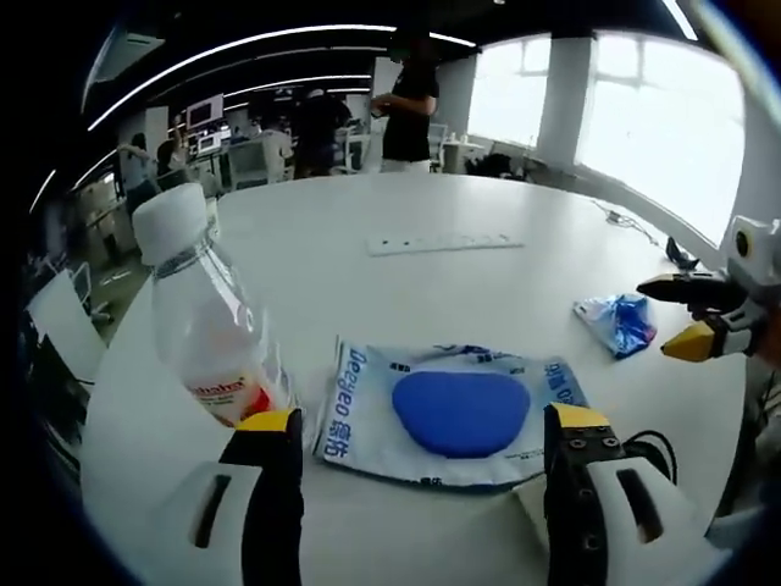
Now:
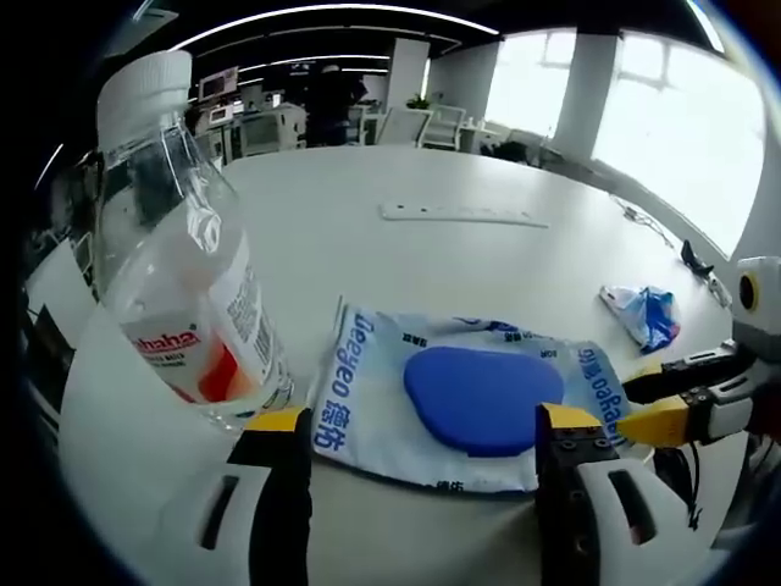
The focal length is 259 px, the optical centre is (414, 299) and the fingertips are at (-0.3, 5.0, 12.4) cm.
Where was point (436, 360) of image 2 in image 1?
[418, 383]
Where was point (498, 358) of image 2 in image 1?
[471, 378]
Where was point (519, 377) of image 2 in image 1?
[490, 393]
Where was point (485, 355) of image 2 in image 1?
[459, 376]
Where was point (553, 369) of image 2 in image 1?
[521, 384]
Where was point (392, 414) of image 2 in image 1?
[384, 427]
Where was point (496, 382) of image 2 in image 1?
[468, 398]
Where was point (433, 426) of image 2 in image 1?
[418, 436]
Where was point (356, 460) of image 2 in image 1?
[358, 464]
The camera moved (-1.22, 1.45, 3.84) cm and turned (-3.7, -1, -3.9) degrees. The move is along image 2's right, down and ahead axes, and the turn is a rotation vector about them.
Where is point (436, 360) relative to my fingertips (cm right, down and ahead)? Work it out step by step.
In image 1: (418, 383)
Lens distortion: small
Corrected for the turn = (418, 383) rotated by (3.7, 1, 3.9) degrees = (417, 365)
Disparity in x = 417 − 436 = -19 px
Pixels from centre = 417 − 414 = 3 px
Depth = (focal length × move right − pixels from centre × move ahead) / disparity = (259 × (-1.22) − 3 × 3.84) / (-19) = (-315.98 − 11.52) / (-19) = -327.5 / (-19) = 17.2 cm
Right of the camera = (x − centre x) × depth / focal length = (436 − 414) × 17.2 / 259 = 1.5 cm
Down from the camera = (y − centre y) × depth / focal length = (360 − 299) × 17.2 / 259 = 4.1 cm
From the fingertips = (right, down, depth) − fingertips = (1.5, 4.1, 17.2) − (-0.3, 5.0, 12.4) = (1.8, -0.9, 4.8) cm
Between the fingers? no
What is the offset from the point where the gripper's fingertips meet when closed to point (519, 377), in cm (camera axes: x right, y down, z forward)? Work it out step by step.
In image 1: (490, 393)
Lens distortion: too large to triangulate
Depth ≈ 16.0 cm
Right of the camera ≈ 7.1 cm
Down from the camera ≈ 5.3 cm
From the fingertips = (right, down, depth) − fingertips = (7.1, 5.3, 16.0) − (-0.3, 5.0, 12.4) = (7.4, 0.3, 3.6) cm
Between the fingers? no
